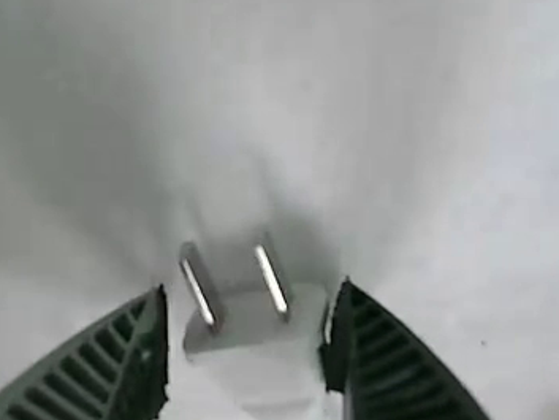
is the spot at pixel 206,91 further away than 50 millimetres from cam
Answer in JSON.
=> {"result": true}
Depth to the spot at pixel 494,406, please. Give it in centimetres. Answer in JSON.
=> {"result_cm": 15.4}
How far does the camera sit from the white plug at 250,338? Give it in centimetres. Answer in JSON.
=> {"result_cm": 12.3}
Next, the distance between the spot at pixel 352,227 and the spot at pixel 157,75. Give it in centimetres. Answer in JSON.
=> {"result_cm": 4.4}
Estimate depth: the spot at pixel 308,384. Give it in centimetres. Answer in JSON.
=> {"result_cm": 12.7}
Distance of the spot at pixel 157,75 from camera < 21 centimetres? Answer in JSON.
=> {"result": true}
